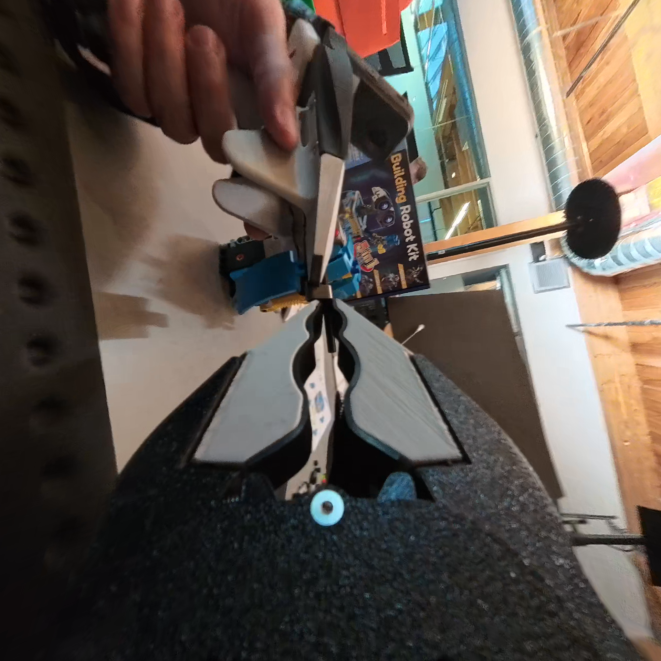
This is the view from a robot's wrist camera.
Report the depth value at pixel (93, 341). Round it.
about 12 centimetres
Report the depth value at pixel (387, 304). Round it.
about 60 centimetres
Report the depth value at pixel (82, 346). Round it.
about 11 centimetres
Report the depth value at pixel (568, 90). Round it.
about 320 centimetres
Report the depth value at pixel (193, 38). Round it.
about 13 centimetres
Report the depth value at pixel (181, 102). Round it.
about 14 centimetres
